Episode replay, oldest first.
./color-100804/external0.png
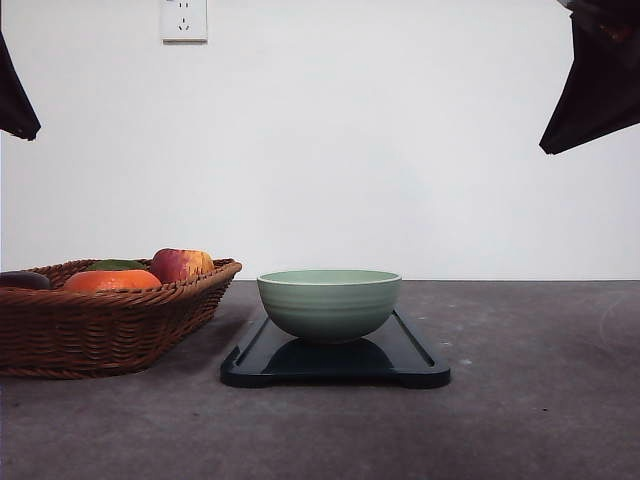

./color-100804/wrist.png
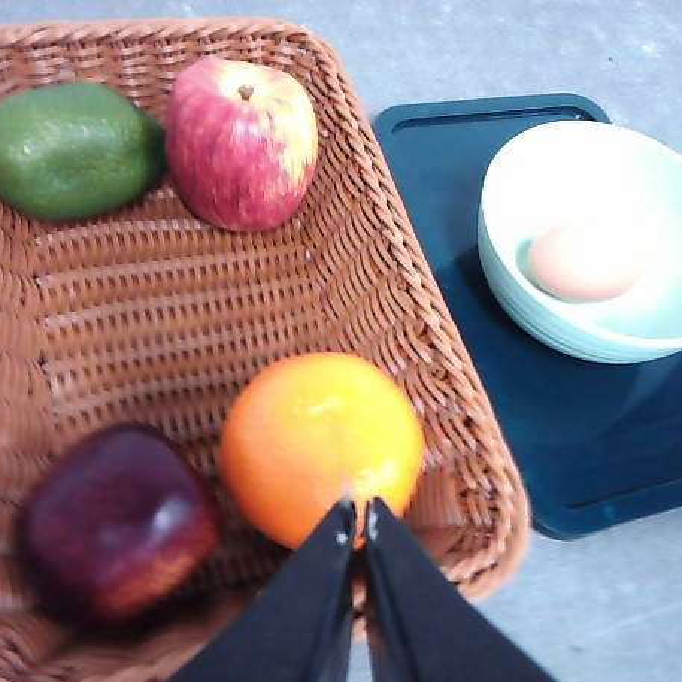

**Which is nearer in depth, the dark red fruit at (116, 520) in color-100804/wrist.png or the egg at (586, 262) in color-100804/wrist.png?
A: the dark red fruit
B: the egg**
A

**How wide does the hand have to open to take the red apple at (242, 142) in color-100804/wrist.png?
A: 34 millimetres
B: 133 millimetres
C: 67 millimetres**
C

